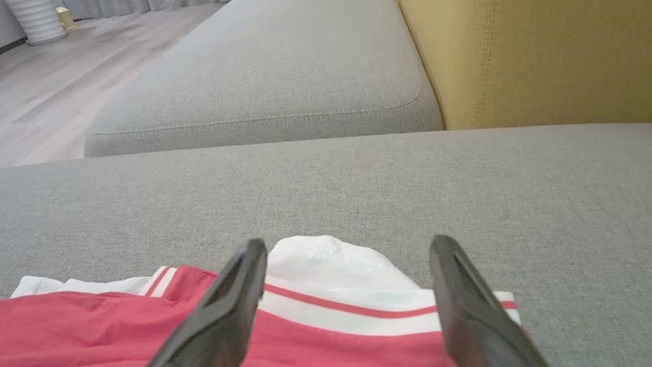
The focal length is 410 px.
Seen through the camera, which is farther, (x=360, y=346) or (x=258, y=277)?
(x=360, y=346)

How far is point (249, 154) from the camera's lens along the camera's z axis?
418 millimetres

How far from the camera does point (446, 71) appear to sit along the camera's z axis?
1.974ft

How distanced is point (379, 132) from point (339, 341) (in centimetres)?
43.6

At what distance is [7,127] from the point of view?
1707 mm

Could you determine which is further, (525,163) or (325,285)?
(525,163)

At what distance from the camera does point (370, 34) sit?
81.3 centimetres

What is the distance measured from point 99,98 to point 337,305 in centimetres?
199.8

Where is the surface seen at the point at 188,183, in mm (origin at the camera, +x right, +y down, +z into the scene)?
(-122, 0, 369)

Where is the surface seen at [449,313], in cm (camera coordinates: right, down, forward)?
(2.7, 2.9, 8.6)

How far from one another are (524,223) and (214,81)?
1.762 feet

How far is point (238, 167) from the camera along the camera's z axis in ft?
1.273

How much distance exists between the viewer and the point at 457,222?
27.5cm

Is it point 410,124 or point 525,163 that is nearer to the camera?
point 525,163

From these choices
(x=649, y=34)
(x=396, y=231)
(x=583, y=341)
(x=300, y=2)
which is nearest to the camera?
(x=583, y=341)

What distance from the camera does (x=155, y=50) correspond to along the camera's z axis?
2484 mm

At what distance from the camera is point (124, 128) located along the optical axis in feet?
2.042

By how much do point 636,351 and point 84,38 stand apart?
3652 mm

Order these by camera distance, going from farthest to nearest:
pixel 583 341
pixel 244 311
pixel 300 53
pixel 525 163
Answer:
pixel 300 53 > pixel 525 163 > pixel 583 341 > pixel 244 311

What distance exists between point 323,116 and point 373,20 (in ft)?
1.412

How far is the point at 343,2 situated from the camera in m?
1.067

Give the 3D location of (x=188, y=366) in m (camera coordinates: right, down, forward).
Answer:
(-0.024, 0.032, 0.069)

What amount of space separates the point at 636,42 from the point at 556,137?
6.83 inches
